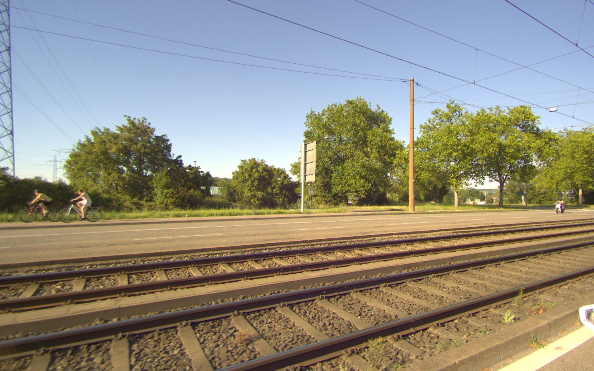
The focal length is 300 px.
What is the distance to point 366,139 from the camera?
140 ft

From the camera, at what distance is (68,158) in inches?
1040

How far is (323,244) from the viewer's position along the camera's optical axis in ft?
30.3

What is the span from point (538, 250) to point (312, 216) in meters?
12.6

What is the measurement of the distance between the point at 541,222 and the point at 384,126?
2750 centimetres

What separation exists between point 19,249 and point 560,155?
7402 cm

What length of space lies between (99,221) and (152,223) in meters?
2.85

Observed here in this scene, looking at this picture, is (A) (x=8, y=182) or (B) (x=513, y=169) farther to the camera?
(B) (x=513, y=169)

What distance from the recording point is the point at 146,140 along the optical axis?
98.5 feet

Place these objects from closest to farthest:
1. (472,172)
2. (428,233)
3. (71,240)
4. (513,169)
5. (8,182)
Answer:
(71,240) < (428,233) < (8,182) < (472,172) < (513,169)

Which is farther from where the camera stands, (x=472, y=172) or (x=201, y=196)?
(x=472, y=172)

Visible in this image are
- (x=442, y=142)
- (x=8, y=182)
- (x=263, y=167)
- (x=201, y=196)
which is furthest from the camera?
(x=442, y=142)

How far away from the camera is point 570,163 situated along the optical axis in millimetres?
55135

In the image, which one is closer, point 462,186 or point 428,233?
point 428,233

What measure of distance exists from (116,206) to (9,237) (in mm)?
12886

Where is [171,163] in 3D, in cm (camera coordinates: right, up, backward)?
(-1315, 241, -3135)

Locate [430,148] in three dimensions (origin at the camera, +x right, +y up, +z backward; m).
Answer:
(15.50, 4.50, -36.00)

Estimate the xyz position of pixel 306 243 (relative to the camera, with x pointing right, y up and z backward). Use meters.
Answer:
(0.23, -1.61, -9.10)

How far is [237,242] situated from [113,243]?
11.8 feet

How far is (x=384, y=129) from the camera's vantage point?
4253cm

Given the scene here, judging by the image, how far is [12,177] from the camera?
63.3ft

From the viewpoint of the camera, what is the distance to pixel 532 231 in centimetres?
1360

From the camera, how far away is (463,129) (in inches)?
1414
